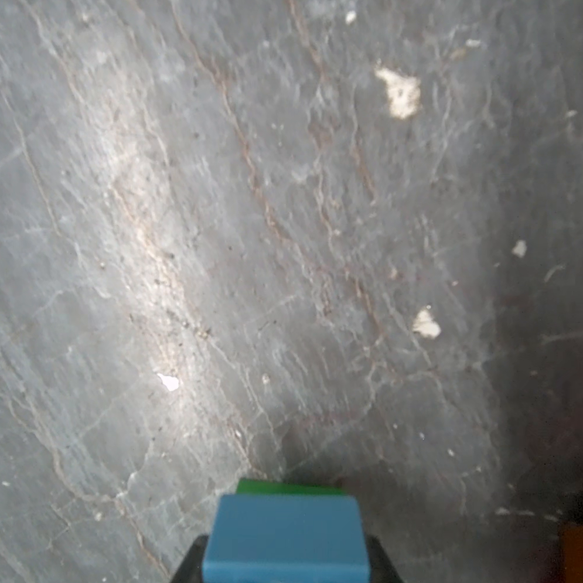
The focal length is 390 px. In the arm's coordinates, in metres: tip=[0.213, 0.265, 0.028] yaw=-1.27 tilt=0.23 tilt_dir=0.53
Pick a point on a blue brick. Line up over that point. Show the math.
Blue brick: at (286, 542)
Where the gripper would land: (294, 554)
Offset right in the image ≈ -0.001 m
Offset up in the image ≈ 0.014 m
Image right, in the arm's axes = (cos(yaw), sin(yaw)) = (cos(-1.27), sin(-1.27)) = (0.296, -0.955)
Image up, in the arm's axes = (-sin(yaw), cos(yaw)) = (0.955, 0.296)
Move = offset right * image right + offset up * image up = -0.001 * (0.296, -0.955) + 0.014 * (0.955, 0.296) = (0.013, 0.005) m
Target = tip + move = (0.213, 0.265) + (0.013, 0.005) = (0.226, 0.270) m
Distance to move = sqrt(0.013^2 + 0.005^2) = 0.014 m
Lined up before the move (within 0.02 m)? 0.014 < 0.02, so yes
